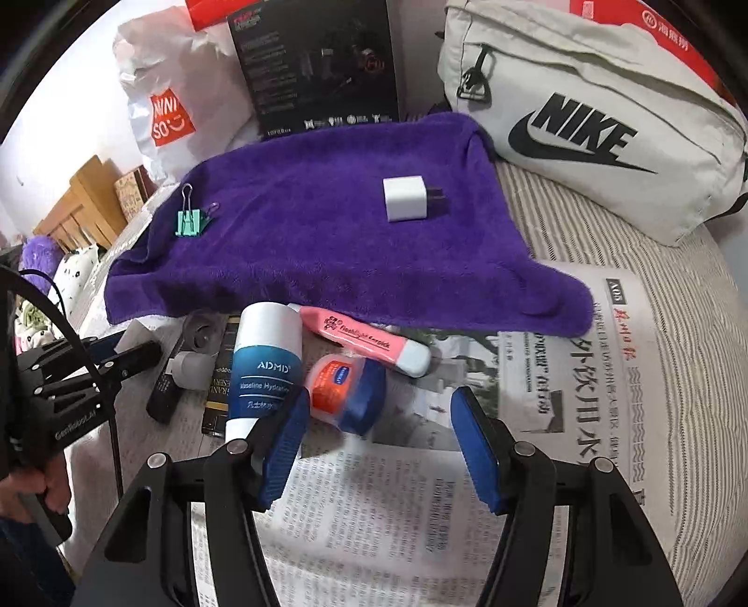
Q1. Out of the pink pen and the red-orange label @ [172, 123], which one is the farther away?
A1. the red-orange label

Q2. To grasp the pink pen, what opening width is needed?
A2. 1.5cm

